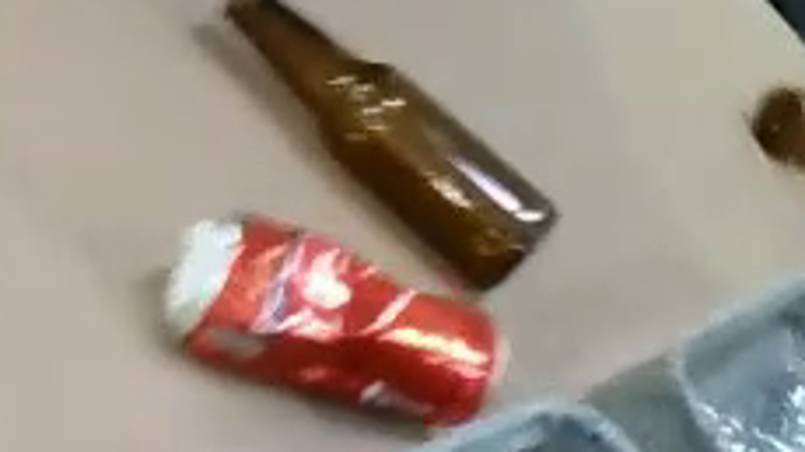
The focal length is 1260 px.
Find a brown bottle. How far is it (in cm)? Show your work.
Location: (467, 201)
Edge pixels: (343, 164), (415, 86)
Size in the image = √((415 − 343)² + (164 − 86)²) = 106 px
Real size ≈ 5.0 cm
Distance from the camera = focal length × real size / size in the image = 1260 × 5.0 / 106 = 59.4 cm
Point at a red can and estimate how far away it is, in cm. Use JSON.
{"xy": [271, 303], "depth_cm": 45.5}
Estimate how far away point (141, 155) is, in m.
0.511
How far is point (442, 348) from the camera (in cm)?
49.6
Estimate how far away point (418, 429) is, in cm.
51.9
